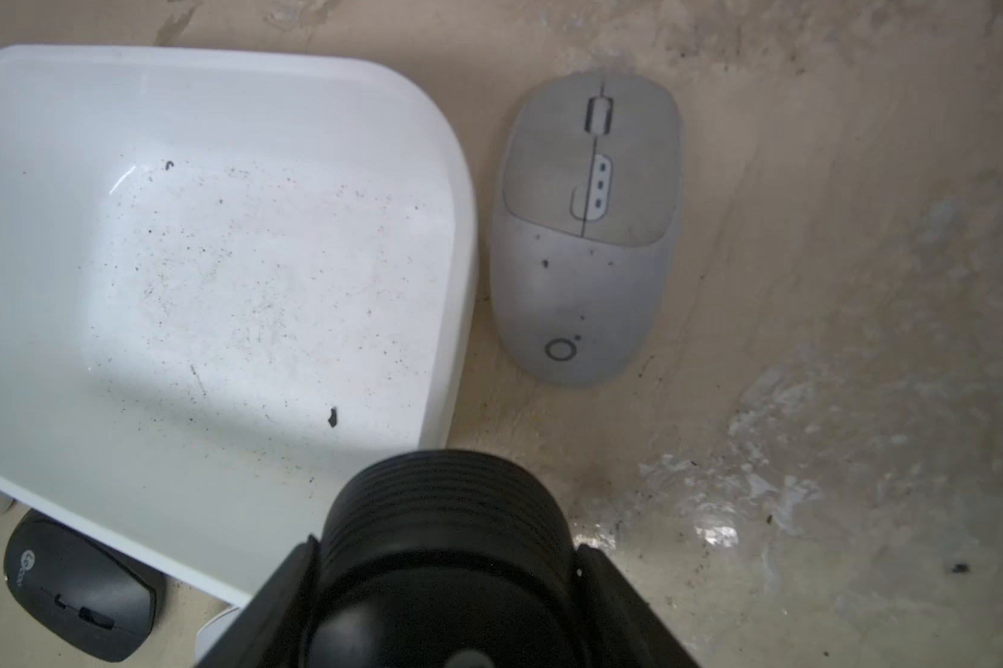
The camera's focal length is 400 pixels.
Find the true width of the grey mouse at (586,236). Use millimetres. 61
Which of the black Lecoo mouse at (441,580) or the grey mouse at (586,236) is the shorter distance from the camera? black Lecoo mouse
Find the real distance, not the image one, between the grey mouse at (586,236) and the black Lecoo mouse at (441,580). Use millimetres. 104
